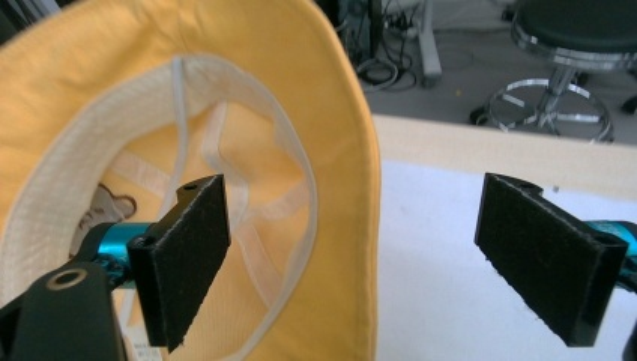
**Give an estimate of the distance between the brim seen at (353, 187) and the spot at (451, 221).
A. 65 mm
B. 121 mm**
B

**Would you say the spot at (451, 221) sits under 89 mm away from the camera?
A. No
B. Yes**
A

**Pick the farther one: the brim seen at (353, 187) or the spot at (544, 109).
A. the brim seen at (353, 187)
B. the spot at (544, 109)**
B

